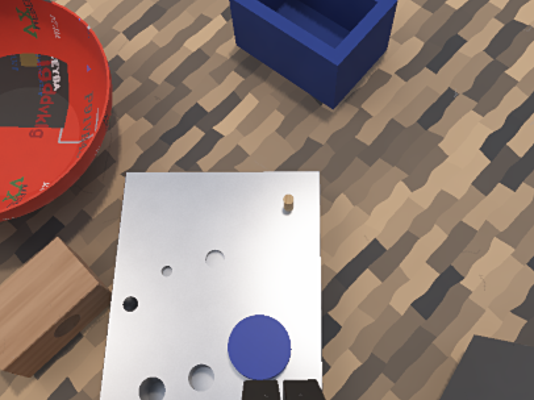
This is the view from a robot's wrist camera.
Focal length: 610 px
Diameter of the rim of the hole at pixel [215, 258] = 1 cm
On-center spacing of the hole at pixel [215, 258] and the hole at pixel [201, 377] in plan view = 6 cm
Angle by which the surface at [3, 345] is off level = 0°
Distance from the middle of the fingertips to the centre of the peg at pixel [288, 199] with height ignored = 11 cm
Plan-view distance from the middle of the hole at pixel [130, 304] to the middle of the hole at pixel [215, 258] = 5 cm
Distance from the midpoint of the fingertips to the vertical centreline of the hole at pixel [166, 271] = 10 cm
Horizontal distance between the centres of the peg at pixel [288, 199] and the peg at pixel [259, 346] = 7 cm
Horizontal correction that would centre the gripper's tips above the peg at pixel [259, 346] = 4 cm
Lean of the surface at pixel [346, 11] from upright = 0°
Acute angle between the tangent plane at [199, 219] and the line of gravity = 90°
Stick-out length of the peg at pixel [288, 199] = 1 cm
